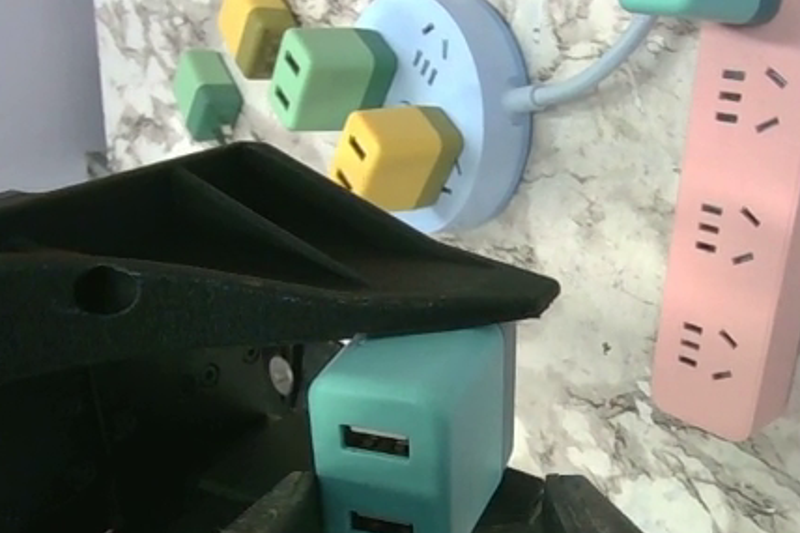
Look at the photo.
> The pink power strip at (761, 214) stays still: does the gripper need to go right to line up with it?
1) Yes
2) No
1)
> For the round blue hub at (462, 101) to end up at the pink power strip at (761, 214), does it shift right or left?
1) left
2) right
2)
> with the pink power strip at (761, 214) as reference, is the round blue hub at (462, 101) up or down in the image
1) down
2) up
2)
